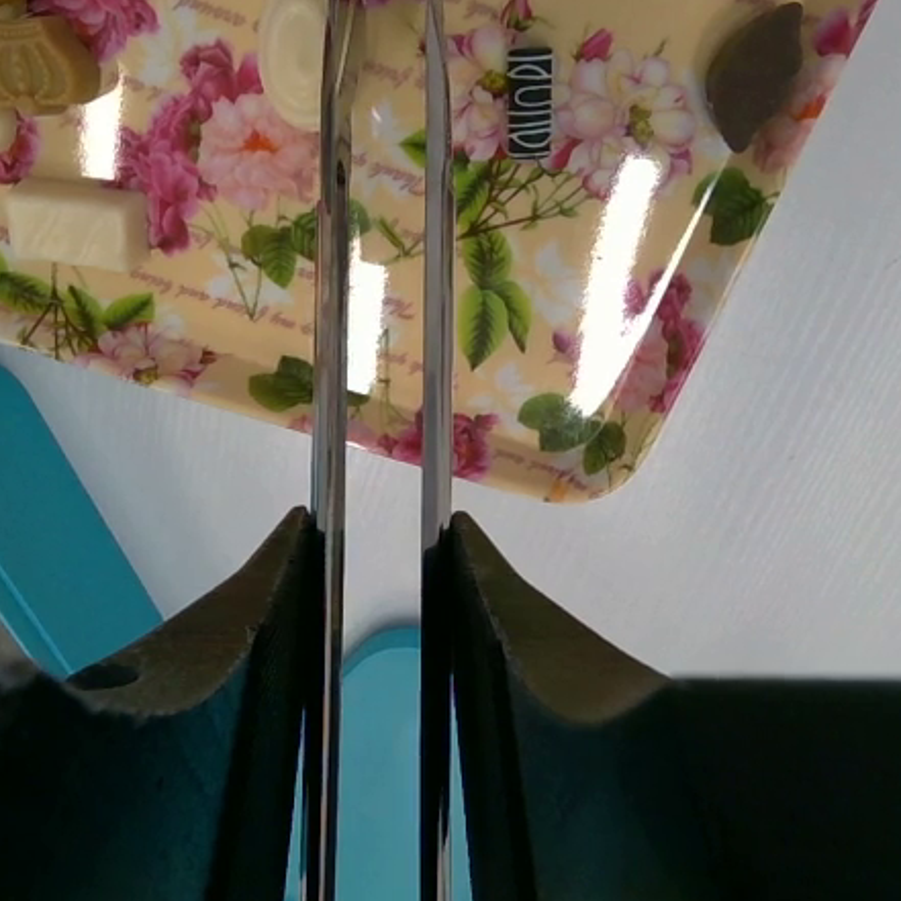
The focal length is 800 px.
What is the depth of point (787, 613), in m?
0.275
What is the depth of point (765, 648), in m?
0.282
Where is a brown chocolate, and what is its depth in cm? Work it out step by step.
Position in the image: (752, 72)
Opposite edges: (726, 41), (789, 99)
Span in pixels = √((789 − 726)² + (99 − 41)²) = 86 px
True span ≈ 2.1 cm
Distance = focal length × true span / span in pixels = 800 × 2.1 / 86 = 19.5 cm
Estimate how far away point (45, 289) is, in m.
0.237
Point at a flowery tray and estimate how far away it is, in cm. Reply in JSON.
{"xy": [603, 250], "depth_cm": 22.0}
